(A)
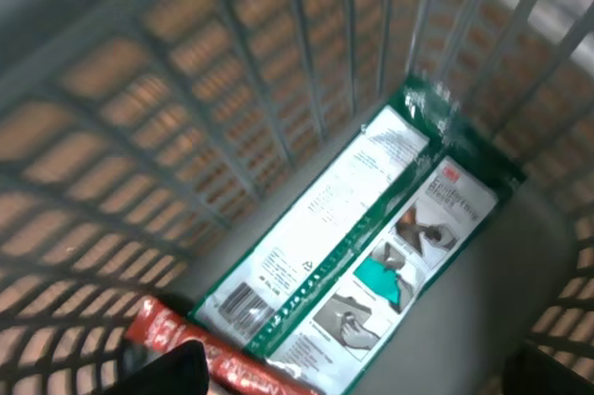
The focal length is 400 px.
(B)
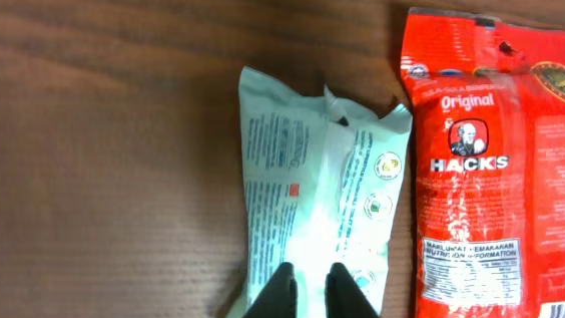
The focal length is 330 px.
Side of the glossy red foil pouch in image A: left.
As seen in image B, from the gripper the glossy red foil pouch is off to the right.
